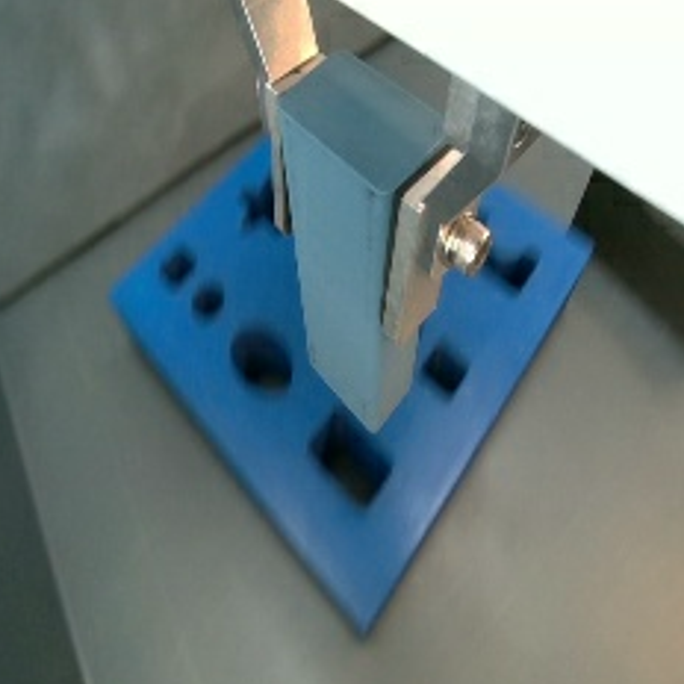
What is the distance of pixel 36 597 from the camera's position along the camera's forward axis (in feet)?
0.843

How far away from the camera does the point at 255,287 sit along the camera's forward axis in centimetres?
30.1

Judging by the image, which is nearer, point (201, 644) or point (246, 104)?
point (201, 644)

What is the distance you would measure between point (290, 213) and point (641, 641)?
0.260 metres

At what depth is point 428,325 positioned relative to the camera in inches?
11.19

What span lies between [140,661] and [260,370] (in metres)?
0.153

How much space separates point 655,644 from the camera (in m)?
0.256

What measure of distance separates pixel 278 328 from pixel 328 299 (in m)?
0.130

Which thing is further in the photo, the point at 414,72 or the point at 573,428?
the point at 414,72

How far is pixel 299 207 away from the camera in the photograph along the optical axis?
144 millimetres

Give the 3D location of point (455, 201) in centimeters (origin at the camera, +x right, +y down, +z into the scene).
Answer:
(2.8, -2.6, 11.5)

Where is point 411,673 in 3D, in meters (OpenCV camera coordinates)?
(0.038, 0.137, 0.253)

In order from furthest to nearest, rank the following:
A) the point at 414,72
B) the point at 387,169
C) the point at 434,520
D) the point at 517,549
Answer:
the point at 414,72, the point at 517,549, the point at 434,520, the point at 387,169

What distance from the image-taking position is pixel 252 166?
346 millimetres

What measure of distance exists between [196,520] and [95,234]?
216 millimetres

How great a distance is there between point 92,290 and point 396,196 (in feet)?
1.099

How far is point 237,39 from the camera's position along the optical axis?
416 mm

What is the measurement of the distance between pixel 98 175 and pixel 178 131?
73mm

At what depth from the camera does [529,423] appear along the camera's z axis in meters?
0.310

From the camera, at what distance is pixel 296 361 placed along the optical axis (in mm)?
277

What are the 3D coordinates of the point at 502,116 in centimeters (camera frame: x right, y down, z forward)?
(3.4, -3.6, 10.1)

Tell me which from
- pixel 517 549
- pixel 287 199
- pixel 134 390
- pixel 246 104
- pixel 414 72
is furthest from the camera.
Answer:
pixel 414 72

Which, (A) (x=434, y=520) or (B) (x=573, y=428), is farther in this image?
(B) (x=573, y=428)
